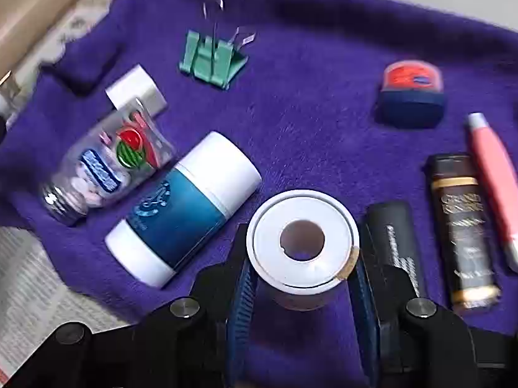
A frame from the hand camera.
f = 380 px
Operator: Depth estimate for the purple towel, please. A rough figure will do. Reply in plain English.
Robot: The purple towel is at a depth of 22 centimetres.
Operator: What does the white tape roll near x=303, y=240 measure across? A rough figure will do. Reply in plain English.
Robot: In reality, the white tape roll near x=303, y=240 is 3 centimetres wide.
